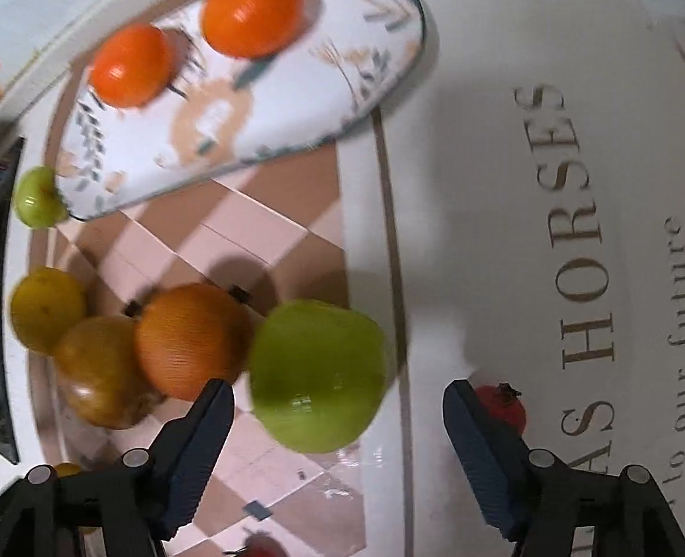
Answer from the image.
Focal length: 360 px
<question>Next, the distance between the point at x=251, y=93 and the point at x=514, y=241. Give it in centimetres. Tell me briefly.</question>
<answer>About 16.4 centimeters apart.</answer>
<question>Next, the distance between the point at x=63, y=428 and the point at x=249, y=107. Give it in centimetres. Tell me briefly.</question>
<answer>About 29.2 centimeters apart.</answer>
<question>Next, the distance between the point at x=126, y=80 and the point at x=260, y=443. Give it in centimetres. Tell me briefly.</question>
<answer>About 23.5 centimeters apart.</answer>
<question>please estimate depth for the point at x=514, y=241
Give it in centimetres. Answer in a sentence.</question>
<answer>I'd say 15.0 centimeters.</answer>
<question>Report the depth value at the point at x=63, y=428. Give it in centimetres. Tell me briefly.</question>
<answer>About 22.1 centimeters from the camera.</answer>
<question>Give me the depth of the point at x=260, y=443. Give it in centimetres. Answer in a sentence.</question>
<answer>That's 17.2 centimeters.</answer>
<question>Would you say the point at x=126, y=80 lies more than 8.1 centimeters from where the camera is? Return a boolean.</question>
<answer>true</answer>
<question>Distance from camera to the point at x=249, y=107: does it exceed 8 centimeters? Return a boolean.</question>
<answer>true</answer>
